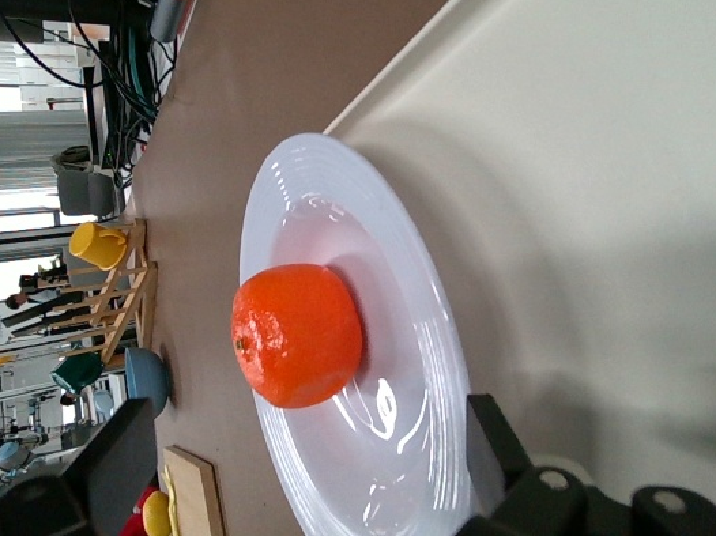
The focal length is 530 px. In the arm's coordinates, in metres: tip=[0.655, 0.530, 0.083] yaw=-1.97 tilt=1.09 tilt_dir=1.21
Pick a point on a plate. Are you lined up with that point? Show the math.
Plate: pixel (372, 460)
Spot straight below the gripper: (428, 370)
Offset right in the picture ≈ -0.083 m
Offset up in the picture ≈ -0.091 m
Picture right, in the arm's axes = (cos(yaw), sin(yaw)) = (cos(-1.97), sin(-1.97)) = (-0.389, -0.921)
Picture up, in the arm's axes = (-sin(yaw), cos(yaw)) = (0.921, -0.389)
Move = offset right × picture right + offset up × picture up = -0.083 × (-0.389, -0.921) + (-0.091) × (0.921, -0.389) = (-0.052, 0.112) m
Goal = tip + move = (0.655, 0.530) + (-0.052, 0.112) = (0.603, 0.642) m
Length of the move = √((-0.052)² + 0.112²) = 0.123 m
Lined up (within 0.02 m)? 0.123 ≥ 0.02, so no
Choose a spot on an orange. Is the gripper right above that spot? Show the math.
Orange: pixel (296, 324)
Spot straight below the gripper: (428, 370)
Offset right in the picture ≈ -0.083 m
Offset up in the picture ≈ -0.007 m (measured in the arm's xy plane; from this camera angle, the point appears above the landing spot)
Picture right, in the arm's axes = (cos(yaw), sin(yaw)) = (cos(-1.97), sin(-1.97)) = (-0.389, -0.921)
Picture up, in the arm's axes = (-sin(yaw), cos(yaw)) = (0.921, -0.389)
Move = offset right × picture right + offset up × picture up = -0.083 × (-0.389, -0.921) + (-0.007) × (0.921, -0.389) = (0.026, 0.079) m
Goal = tip + move = (0.655, 0.530) + (0.026, 0.079) = (0.681, 0.609) m
Length of the move = √(0.026² + 0.079²) = 0.083 m
Lined up (within 0.02 m)? 0.083 ≥ 0.02, so no
